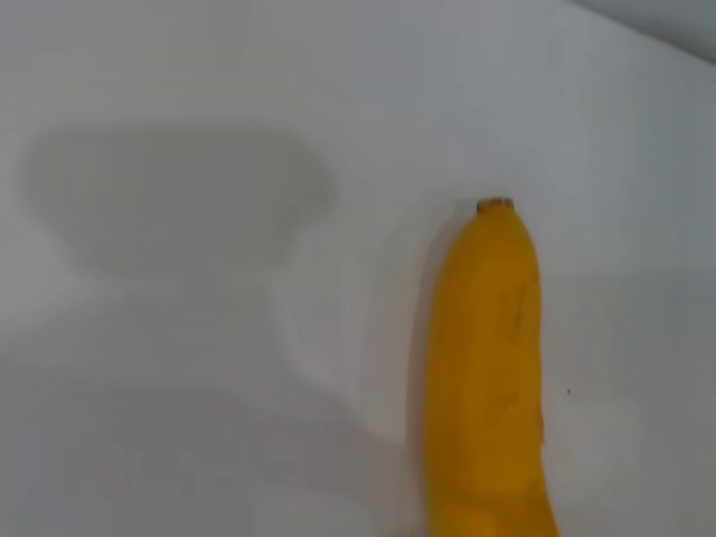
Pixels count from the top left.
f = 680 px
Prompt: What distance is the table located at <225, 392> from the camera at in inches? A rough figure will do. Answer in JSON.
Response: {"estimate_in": 10}

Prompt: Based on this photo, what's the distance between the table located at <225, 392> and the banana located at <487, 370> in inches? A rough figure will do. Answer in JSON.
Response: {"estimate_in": 4}

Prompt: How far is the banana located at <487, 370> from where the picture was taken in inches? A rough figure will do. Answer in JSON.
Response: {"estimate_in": 11}

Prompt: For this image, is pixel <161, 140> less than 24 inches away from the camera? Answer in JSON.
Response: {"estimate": true}

